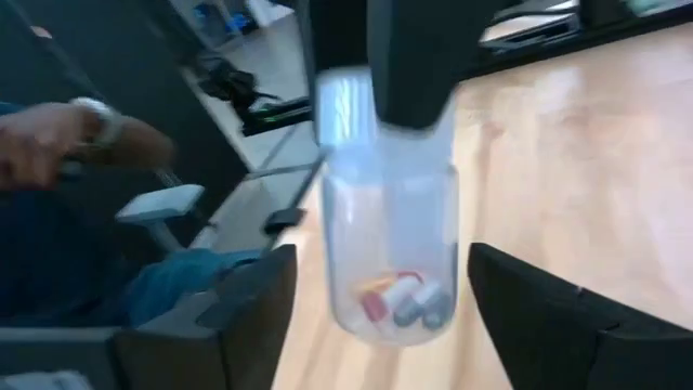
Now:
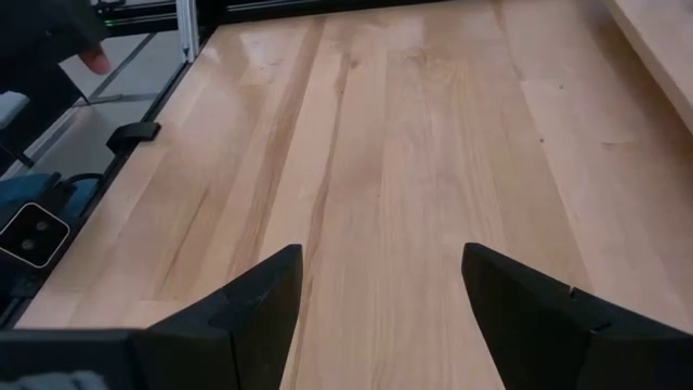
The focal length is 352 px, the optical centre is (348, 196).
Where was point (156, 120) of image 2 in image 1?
[301, 207]
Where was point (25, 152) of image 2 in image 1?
[210, 219]
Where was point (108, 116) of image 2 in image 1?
[273, 186]
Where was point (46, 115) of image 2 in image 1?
[227, 189]
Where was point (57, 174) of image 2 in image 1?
[225, 262]
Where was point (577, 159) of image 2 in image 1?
out of view
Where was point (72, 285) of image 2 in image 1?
hidden
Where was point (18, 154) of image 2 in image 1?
[205, 222]
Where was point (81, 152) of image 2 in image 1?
[249, 218]
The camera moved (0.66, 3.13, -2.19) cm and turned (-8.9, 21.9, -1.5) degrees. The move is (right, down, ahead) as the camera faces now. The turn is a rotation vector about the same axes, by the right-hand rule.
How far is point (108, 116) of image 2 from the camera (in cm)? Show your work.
In image 1: (273, 186)
Lens distortion: small
With the camera's turn undone = (273, 186) rotated by (8.9, -21.9, 1.5) degrees = (109, 119)
Parallax in y = 119 - 116 = 3 px, too small to triangulate
Depth by eye: about 200.5 cm
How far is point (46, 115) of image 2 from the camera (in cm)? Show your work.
In image 1: (227, 189)
Lens distortion: small
With the camera's turn undone = (227, 189) rotated by (8.9, -21.9, 1.5) degrees = (40, 118)
Parallax in x = 40 - 46 = -6 px, too small to triangulate
Depth by eye: about 188.4 cm
